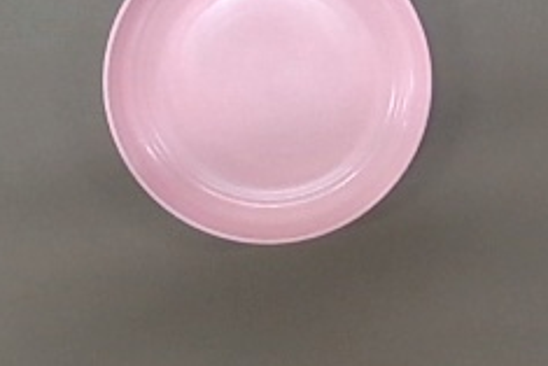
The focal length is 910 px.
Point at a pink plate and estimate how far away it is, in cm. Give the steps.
Location: (269, 80)
Edges: (103, 82), (432, 82)
Span in the image = 432 − 103 = 329 px
Physical span ≈ 19.8 cm
Depth = focal length × physical span ÷ span in the image = 910 × 19.8 ÷ 329 = 54.8 cm
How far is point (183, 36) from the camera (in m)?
0.558
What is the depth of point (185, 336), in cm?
59.4
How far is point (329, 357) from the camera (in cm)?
59.8
